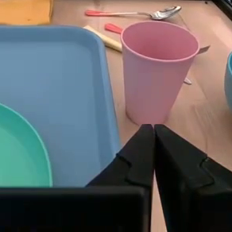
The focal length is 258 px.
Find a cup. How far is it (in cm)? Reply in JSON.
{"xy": [157, 68], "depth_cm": 24.3}
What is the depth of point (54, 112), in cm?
31.5
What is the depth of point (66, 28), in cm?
44.0
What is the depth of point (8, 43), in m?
0.425
